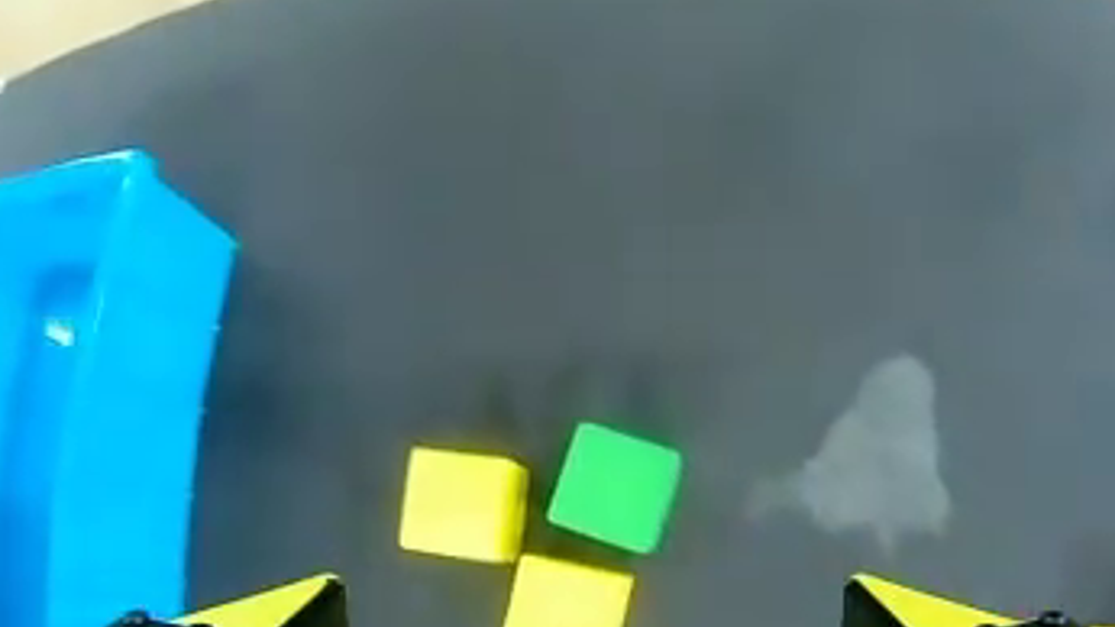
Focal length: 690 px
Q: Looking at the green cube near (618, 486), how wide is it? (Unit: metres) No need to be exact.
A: 0.03 m
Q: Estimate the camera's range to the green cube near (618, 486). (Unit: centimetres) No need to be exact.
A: 18 cm
